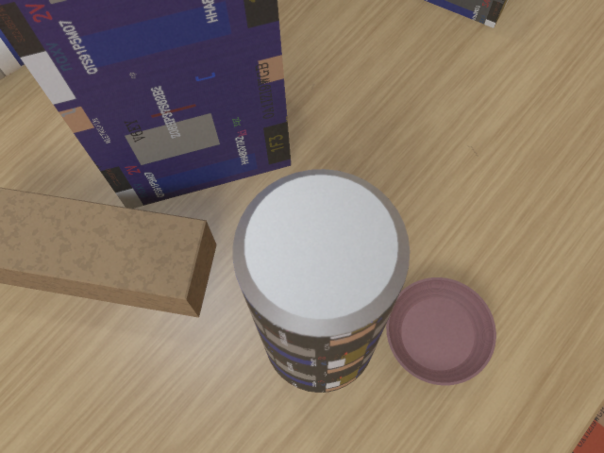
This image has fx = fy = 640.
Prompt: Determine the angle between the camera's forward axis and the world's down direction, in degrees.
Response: 22°

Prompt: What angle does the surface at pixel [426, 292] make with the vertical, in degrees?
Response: 41°

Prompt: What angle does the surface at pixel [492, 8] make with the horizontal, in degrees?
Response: 90°

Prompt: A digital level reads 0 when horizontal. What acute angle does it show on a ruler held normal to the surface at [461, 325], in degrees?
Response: 90°

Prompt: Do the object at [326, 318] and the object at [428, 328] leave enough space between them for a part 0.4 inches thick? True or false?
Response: false

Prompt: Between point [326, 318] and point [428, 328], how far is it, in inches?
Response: 5.6 inches

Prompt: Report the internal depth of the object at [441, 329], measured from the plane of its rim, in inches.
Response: 0.4 inches

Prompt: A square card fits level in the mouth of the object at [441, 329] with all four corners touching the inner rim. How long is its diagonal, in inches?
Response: 1.9 inches

